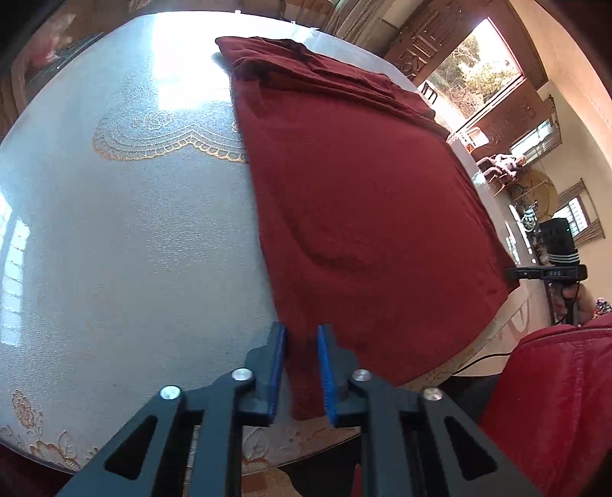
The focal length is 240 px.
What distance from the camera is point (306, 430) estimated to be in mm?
125

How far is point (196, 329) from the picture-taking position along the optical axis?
0.128m

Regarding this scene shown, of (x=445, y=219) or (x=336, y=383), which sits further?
(x=445, y=219)

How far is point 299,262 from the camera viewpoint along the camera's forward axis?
0.534 ft

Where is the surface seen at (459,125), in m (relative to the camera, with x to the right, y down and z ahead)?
(3.408, -3.030, 3.484)

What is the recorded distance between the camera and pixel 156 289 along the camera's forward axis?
4.97 inches

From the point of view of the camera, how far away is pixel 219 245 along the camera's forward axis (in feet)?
0.498

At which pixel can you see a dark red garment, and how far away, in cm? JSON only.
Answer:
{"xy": [367, 199], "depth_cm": 21.5}

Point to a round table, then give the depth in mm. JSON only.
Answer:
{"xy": [126, 237], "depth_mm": 129}

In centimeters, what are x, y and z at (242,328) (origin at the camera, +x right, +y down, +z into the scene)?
(-3.5, 3.7, 13.8)

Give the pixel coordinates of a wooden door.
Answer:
(428,34)

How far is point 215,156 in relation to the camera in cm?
17.7

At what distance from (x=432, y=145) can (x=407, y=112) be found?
82 millimetres

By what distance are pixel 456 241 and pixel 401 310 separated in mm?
155

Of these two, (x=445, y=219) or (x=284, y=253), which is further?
(x=445, y=219)

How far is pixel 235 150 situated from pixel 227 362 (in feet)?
0.562

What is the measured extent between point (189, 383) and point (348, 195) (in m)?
0.196

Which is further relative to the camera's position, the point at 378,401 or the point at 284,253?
the point at 284,253

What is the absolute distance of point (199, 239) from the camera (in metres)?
0.148

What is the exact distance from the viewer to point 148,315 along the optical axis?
11.9 centimetres
